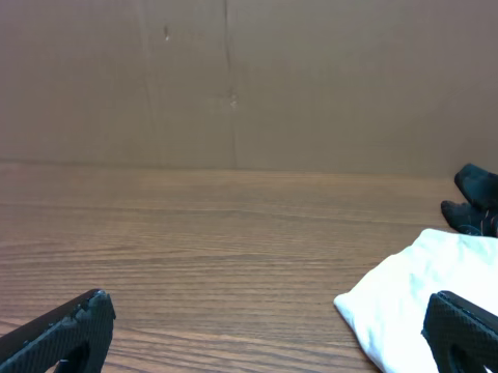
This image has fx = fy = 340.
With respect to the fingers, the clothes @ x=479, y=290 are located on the right.
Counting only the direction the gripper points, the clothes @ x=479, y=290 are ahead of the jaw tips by 16.4 cm.
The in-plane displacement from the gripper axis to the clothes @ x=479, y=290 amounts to 18.9 cm to the right and 14.0 cm down.
